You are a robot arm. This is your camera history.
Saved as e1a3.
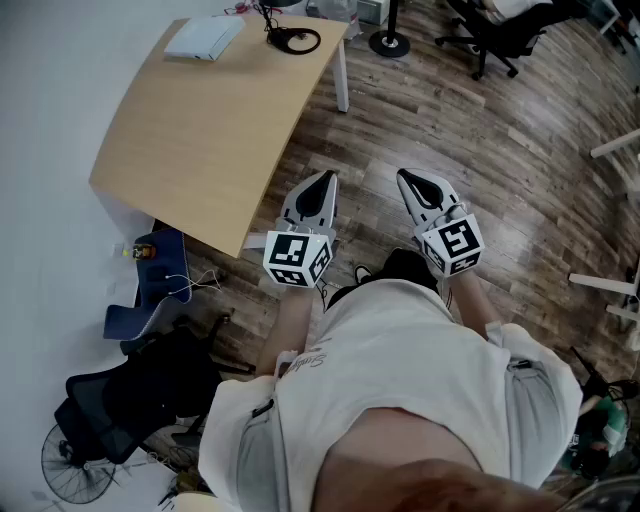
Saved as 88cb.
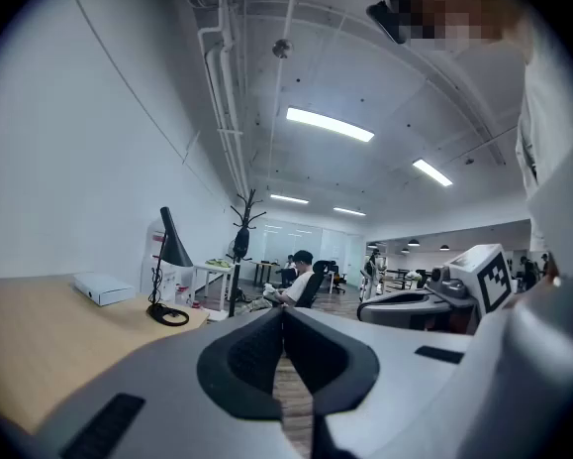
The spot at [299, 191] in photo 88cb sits 5.2 metres from the camera.
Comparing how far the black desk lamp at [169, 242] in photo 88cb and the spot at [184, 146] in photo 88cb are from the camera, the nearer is the black desk lamp at [169, 242] in photo 88cb.
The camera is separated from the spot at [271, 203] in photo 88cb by 5.0 metres.
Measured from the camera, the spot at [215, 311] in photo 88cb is 1.6 metres away.
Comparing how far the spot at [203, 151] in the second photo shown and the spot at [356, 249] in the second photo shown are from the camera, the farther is the spot at [356, 249] in the second photo shown.
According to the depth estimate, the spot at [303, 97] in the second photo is 2.1 metres from the camera.
